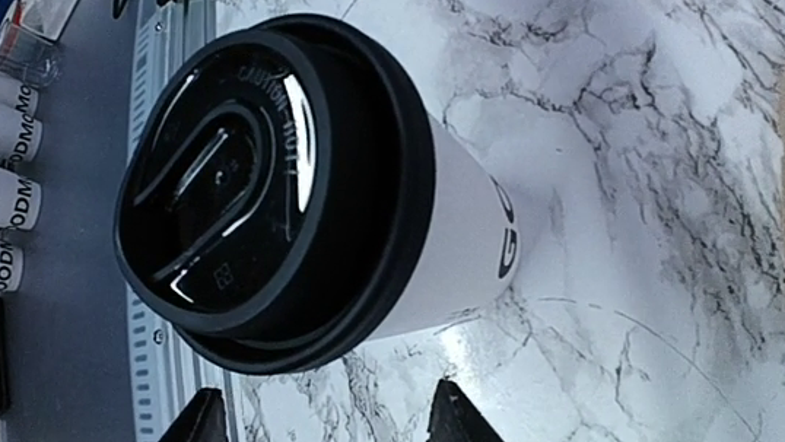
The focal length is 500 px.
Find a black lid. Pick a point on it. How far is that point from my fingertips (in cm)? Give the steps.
Where the fingertips would meet: at (327, 412), depth ≈ 9.4 cm
Black lid: at (277, 196), depth ≈ 9.9 cm
Forward = object depth - fingertip depth = 9.9 - 9.4 = 0.5 cm
Right of the fingertips ≈ -1.0 cm
Down from the fingertips ≈ -4.4 cm
Distance = √(forward² + right² + down²) = √(0.5² + (-1.0)² + (-4.4)²) = 4.5 cm
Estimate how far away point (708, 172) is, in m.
0.144
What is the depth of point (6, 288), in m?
0.537
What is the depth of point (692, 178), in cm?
14.8
